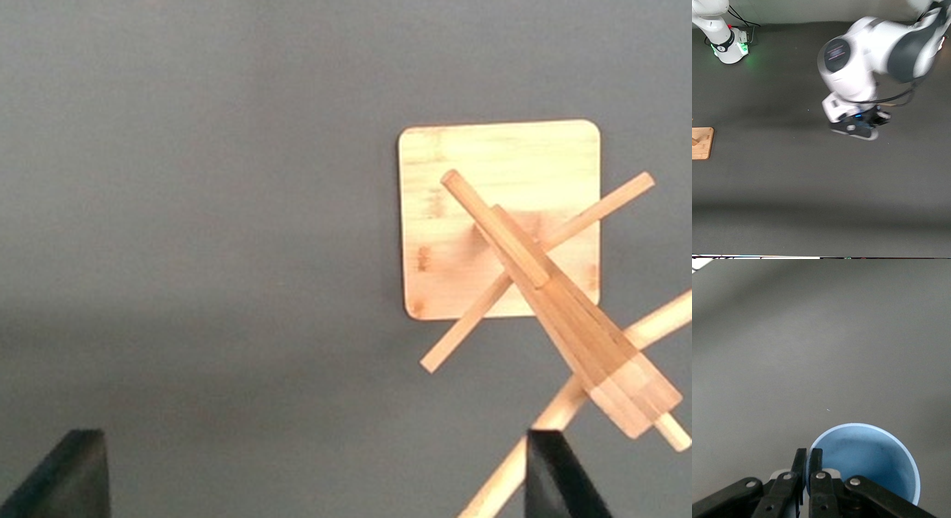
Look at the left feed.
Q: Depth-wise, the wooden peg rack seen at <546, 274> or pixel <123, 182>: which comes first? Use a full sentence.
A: When the wooden peg rack seen at <546, 274> and pixel <123, 182> are compared by distance to the camera, the closer is the wooden peg rack seen at <546, 274>.
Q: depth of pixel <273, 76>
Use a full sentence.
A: The distance between the camera and pixel <273, 76> comes out to 22.6 inches.
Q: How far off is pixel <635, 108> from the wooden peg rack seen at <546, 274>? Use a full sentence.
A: As the crow flies, the wooden peg rack seen at <546, 274> to pixel <635, 108> is 10.8 inches.
